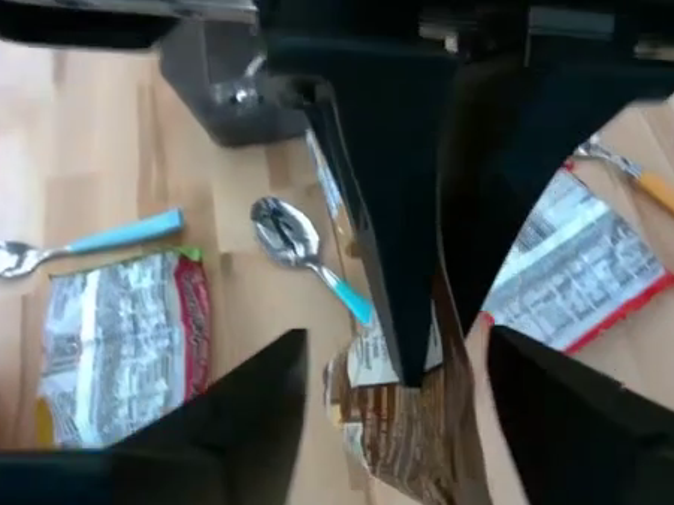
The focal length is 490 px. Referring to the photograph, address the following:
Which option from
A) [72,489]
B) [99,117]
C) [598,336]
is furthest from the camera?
[99,117]

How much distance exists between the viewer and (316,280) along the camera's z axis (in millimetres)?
348

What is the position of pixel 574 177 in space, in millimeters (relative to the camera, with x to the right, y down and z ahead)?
(166, -53, 332)

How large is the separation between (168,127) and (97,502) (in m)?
0.41

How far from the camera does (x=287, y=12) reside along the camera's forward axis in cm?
7.6

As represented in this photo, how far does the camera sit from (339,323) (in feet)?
1.10

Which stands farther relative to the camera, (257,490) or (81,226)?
(81,226)

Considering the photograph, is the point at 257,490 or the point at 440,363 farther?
the point at 440,363

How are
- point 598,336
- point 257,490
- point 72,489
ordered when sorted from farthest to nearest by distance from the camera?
point 598,336 → point 257,490 → point 72,489

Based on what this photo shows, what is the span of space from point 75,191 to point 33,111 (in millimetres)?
99

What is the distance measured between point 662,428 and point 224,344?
0.30 meters

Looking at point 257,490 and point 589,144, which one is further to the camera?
point 589,144

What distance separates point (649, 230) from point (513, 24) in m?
0.32

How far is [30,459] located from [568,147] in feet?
0.31

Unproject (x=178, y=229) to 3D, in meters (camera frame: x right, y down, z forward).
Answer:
(-0.115, -0.017, 0.358)

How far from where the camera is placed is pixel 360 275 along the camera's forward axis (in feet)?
1.14

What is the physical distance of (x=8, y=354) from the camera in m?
0.34

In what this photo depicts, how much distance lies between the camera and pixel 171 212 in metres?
0.36

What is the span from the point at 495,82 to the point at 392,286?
0.151ft

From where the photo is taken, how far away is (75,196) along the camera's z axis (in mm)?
389

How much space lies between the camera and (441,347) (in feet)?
0.35

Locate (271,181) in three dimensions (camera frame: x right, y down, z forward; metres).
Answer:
(-0.051, -0.056, 0.383)

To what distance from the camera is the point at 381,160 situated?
0.292 feet
